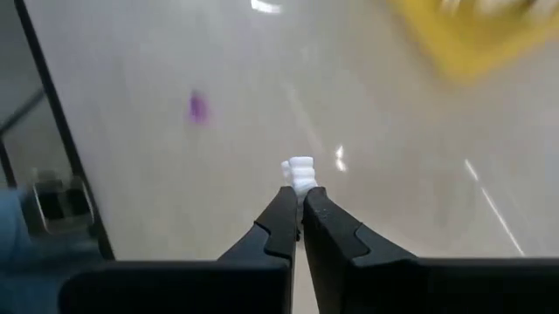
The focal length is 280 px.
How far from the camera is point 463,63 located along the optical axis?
16.8 cm

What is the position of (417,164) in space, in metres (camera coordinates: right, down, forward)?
(0.091, 0.005, 0.185)

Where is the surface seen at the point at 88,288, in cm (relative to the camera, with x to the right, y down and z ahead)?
(-2.3, 1.6, 3.5)

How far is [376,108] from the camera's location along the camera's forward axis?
0.20 meters

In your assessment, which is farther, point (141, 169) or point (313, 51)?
point (141, 169)

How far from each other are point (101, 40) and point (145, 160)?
140mm

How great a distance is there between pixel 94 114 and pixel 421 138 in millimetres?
306

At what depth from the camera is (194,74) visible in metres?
0.25

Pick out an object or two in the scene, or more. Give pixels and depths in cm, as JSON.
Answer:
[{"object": "small white trinket", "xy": [300, 171], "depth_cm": 11.1}]

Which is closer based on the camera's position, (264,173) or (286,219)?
(286,219)

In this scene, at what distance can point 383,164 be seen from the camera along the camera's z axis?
19.3 centimetres

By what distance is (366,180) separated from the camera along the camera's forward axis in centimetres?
19.6

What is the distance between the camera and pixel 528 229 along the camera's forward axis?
0.16 m

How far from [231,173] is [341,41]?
13.0 centimetres

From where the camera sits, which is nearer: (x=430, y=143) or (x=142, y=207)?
(x=430, y=143)

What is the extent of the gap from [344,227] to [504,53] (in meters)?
0.16

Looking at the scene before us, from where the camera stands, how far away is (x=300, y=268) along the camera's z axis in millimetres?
213

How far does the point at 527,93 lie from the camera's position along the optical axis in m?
0.17
